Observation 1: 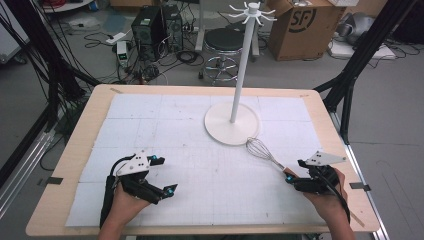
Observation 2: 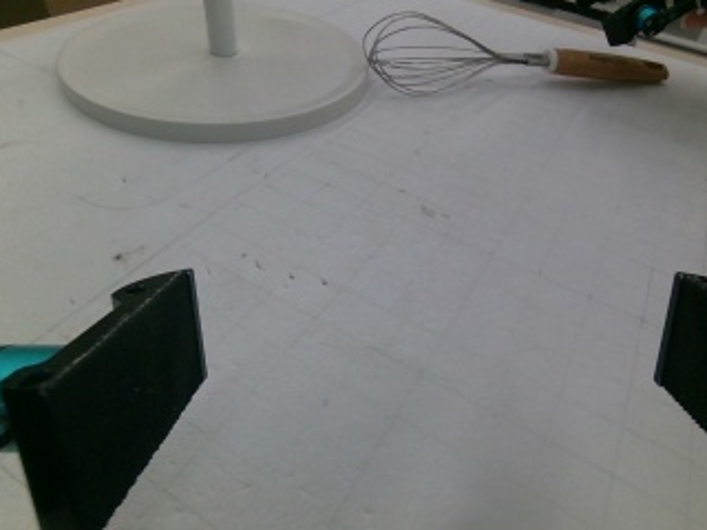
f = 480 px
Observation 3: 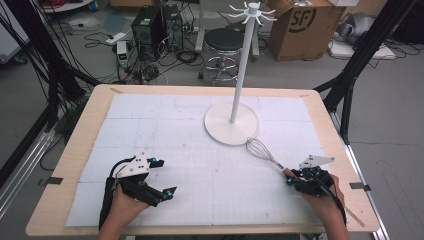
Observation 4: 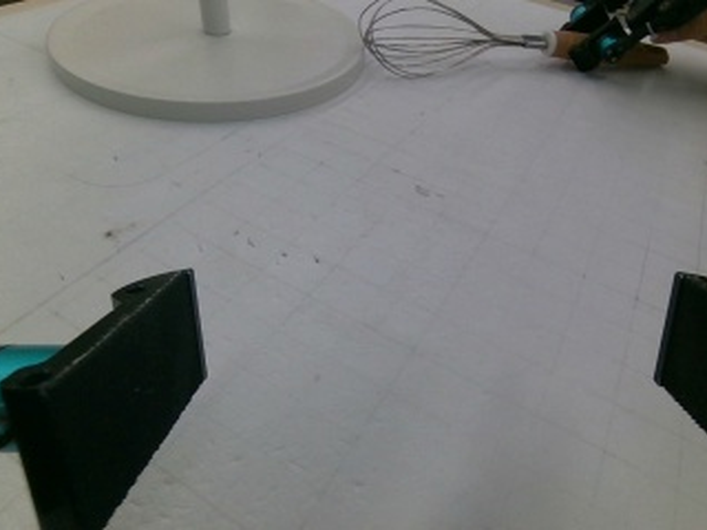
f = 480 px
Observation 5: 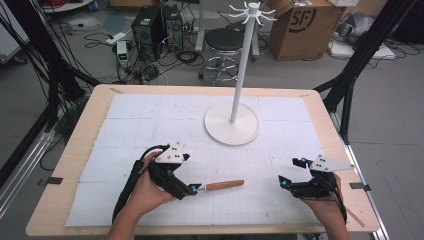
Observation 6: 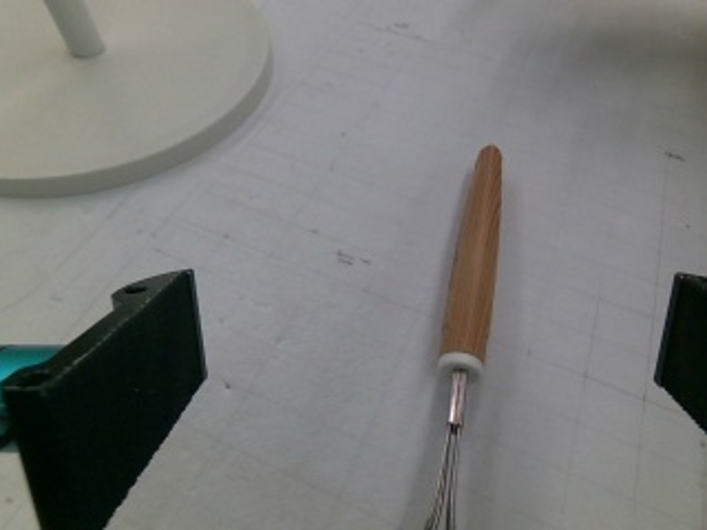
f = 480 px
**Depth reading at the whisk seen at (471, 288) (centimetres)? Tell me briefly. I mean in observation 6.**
It's roughly 18.7 cm from the lens.

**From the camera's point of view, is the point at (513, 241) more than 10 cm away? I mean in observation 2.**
yes

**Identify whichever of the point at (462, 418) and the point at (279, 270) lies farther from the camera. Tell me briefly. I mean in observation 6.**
Farther: the point at (279, 270)

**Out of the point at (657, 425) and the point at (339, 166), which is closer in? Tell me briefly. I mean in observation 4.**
the point at (657, 425)

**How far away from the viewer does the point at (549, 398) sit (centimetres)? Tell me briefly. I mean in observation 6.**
Estimated at 18.5 cm.

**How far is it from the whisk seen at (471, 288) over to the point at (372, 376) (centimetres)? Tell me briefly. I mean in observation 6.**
~5.2 cm

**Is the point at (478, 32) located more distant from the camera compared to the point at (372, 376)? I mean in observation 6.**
yes

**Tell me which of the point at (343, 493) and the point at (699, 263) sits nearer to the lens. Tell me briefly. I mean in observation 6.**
The closer one is the point at (343, 493).

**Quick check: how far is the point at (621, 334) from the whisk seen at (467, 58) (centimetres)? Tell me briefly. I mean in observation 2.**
Roughly 30.4 cm in a straight line.

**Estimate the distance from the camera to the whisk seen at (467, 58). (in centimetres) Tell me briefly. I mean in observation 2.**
About 41.8 cm.

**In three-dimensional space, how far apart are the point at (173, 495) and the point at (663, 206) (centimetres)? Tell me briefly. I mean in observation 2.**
About 29.4 cm, straight-line.

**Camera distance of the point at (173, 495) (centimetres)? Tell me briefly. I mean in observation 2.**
The depth is 14.3 cm.

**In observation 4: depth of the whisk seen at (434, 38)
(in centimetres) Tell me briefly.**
That's 41.9 cm.

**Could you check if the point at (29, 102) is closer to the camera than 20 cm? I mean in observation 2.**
no

